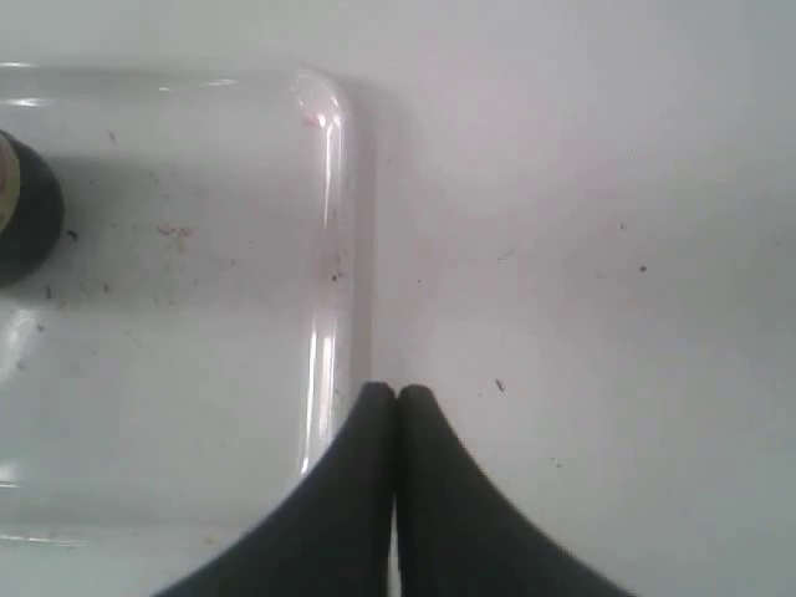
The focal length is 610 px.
How far apart are the fingertips and the bottle, in cm?
18.5

